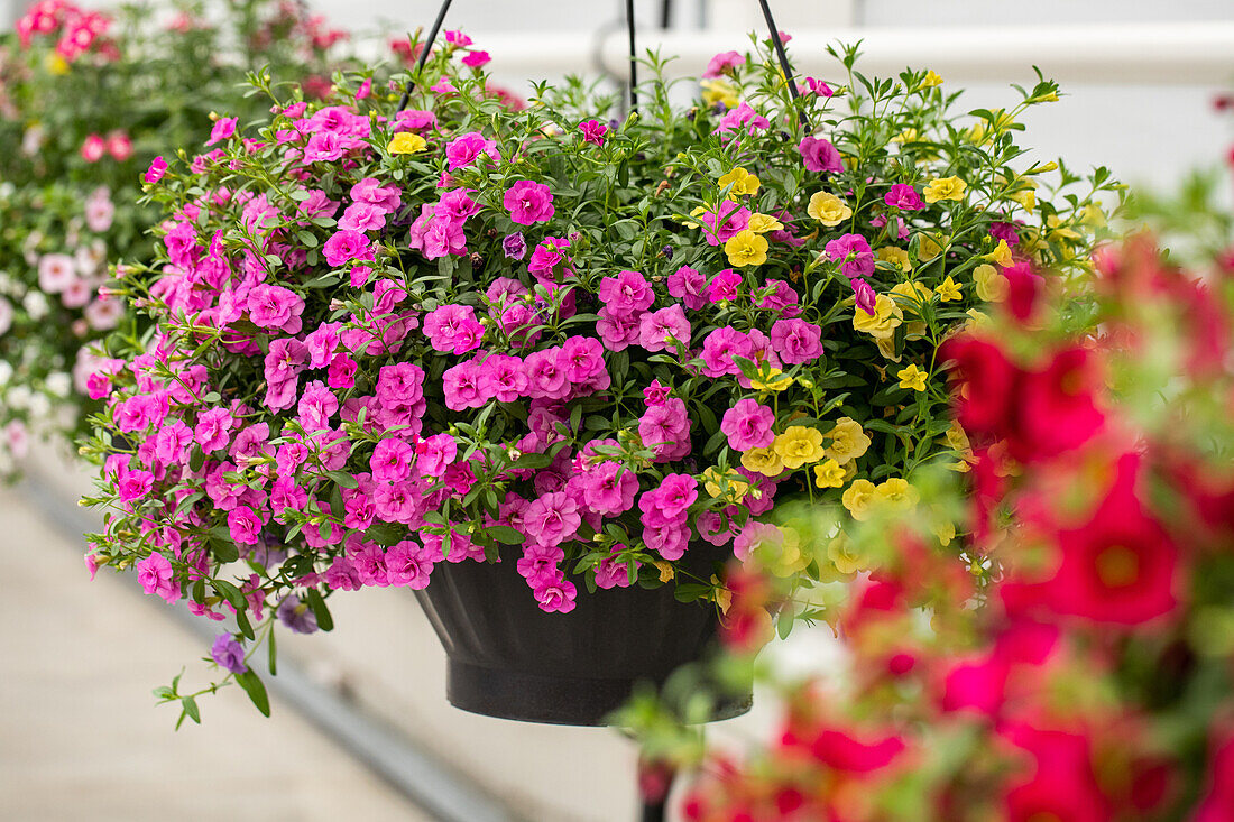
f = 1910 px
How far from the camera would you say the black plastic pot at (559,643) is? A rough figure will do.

1156mm.

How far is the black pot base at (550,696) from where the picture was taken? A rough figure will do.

1169mm.

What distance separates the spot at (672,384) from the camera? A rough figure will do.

1082mm.

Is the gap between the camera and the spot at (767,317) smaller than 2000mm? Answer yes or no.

Yes.

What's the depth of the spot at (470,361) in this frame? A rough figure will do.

1098mm.

